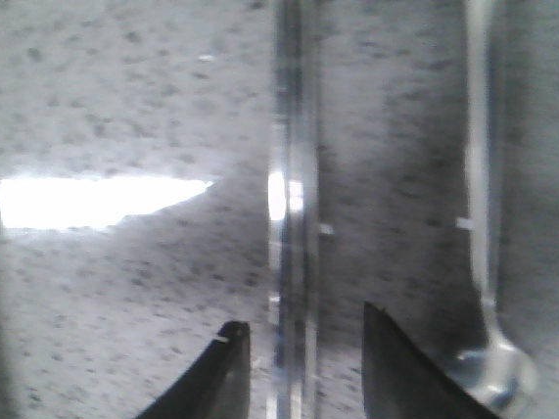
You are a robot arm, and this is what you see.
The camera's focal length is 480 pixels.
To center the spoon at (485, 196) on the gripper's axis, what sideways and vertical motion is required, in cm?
Right by 4.9cm; up by 3.0cm
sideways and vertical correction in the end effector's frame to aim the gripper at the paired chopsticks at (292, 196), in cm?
Left by 0.5cm; up by 3.1cm
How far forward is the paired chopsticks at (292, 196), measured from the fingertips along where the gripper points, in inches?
1.2in
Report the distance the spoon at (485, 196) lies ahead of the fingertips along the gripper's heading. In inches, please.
1.3in
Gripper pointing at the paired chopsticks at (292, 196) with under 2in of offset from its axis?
Yes
